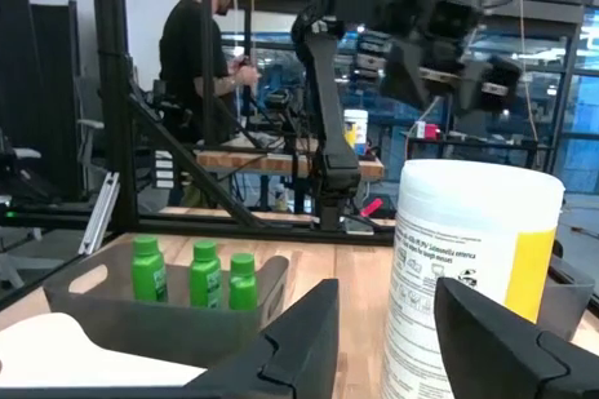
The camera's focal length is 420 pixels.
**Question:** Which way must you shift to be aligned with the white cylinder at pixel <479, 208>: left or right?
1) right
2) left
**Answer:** 1

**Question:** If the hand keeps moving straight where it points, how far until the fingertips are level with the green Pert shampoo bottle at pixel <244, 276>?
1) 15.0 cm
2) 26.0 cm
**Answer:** 2

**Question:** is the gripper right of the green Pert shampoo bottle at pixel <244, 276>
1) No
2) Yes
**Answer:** 2

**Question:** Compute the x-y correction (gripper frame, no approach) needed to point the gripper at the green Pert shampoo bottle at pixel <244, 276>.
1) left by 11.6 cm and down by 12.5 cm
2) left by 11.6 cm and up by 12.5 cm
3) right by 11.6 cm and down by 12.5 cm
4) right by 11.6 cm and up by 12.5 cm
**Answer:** 1

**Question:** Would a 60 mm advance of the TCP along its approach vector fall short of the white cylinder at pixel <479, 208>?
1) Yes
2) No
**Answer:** 1

